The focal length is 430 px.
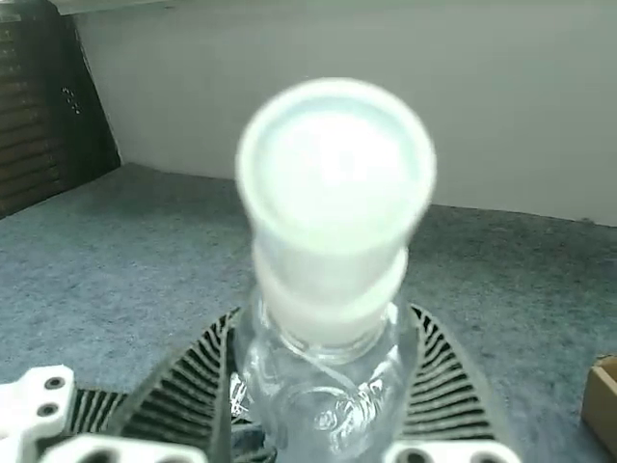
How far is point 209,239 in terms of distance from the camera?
48.9cm

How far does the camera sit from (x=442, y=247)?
1.372 ft

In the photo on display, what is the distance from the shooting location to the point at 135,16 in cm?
58.8

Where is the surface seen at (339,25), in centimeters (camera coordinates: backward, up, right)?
(-45.5, 21.5, 2.1)

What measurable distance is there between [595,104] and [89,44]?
0.674 metres

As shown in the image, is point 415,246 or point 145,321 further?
point 415,246

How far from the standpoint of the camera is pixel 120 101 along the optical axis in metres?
0.686

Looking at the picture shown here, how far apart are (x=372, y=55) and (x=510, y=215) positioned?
219 mm

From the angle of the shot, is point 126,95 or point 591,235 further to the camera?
point 126,95

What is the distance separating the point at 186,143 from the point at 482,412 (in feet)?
2.099

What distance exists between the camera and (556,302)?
33.4cm

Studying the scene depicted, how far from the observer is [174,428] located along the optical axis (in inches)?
3.06

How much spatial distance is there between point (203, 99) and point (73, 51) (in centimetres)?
24.8

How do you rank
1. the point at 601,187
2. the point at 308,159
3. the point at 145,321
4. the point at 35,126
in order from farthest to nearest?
the point at 35,126, the point at 601,187, the point at 145,321, the point at 308,159

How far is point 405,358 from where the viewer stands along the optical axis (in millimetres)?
100

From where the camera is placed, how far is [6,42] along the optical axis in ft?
1.963

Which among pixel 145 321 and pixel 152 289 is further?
pixel 152 289

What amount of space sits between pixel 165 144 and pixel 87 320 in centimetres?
36.8

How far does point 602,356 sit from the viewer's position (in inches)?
11.19

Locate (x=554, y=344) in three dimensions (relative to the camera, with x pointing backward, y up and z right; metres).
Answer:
(-0.298, -0.077, 0.161)

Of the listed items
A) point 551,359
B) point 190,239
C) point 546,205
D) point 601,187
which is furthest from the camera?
point 190,239

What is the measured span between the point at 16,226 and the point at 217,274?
355 millimetres

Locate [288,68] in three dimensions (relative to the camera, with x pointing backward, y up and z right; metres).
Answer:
(-0.508, 0.191, -0.036)
